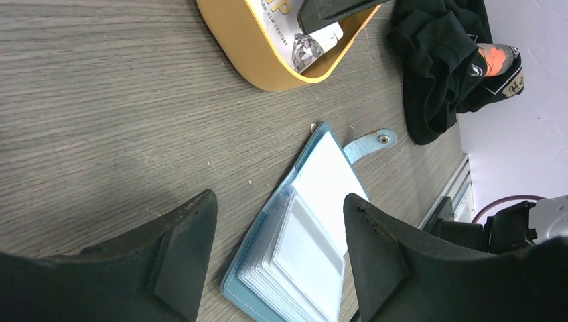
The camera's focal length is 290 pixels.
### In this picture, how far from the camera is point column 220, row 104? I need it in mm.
The distance from the camera to point column 220, row 104 is 180mm.

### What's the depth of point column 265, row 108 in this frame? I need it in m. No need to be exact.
The range from the camera to point column 265, row 108 is 0.21m.

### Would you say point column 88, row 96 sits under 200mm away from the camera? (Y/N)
Y

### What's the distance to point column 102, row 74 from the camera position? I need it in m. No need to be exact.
The camera sees point column 102, row 74 at a depth of 0.13m.

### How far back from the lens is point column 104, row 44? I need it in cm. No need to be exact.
Point column 104, row 44 lies at roughly 13cm from the camera.

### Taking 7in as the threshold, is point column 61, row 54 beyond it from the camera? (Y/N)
N

